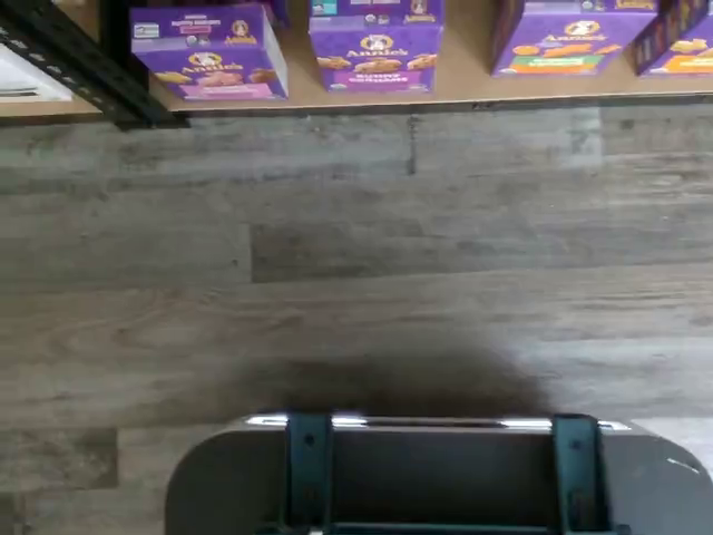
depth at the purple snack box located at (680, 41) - 75.9 centimetres
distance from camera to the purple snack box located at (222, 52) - 71.0 centimetres
